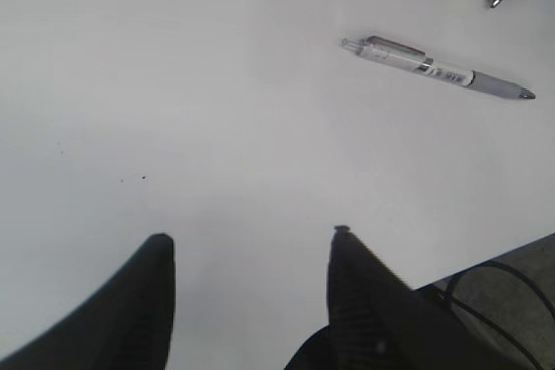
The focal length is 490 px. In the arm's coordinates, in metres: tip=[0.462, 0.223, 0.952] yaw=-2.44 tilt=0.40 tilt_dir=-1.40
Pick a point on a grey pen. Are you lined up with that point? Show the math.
Grey pen: pixel (378, 49)
Going straight down, the gripper lands at: (184, 184)
Offset right in the picture ~ 0.125 m
Offset up in the picture ~ 0.087 m
Picture right, in the arm's axes = (cos(yaw), sin(yaw)) = (cos(-2.44), sin(-2.44)) = (-0.764, -0.645)
Picture up, in the arm's axes = (-sin(yaw), cos(yaw)) = (0.645, -0.764)
Move = offset right * picture right + offset up * picture up = 0.125 * (-0.764, -0.645) + 0.087 * (0.645, -0.764) = (-0.039, -0.147) m
Goal = tip + move = (0.462, 0.223) + (-0.039, -0.147) = (0.423, 0.076) m
Length of the move = sqrt((-0.039)**2 + (-0.147)**2) = 0.152 m
Lined up (within 0.02 m)? 0.152 >= 0.02, so no
